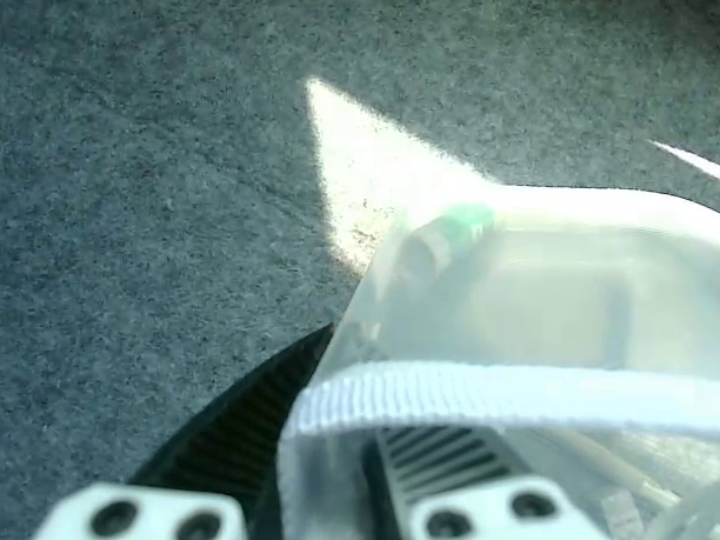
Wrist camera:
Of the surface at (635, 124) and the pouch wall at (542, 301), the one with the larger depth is the surface at (635, 124).
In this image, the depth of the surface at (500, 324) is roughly 256 millimetres.
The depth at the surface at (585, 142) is 294 millimetres.
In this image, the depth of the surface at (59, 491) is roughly 243 millimetres.
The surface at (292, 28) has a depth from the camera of 294 millimetres.
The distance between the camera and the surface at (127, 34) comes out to 286 millimetres.
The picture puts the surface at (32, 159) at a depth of 270 millimetres.
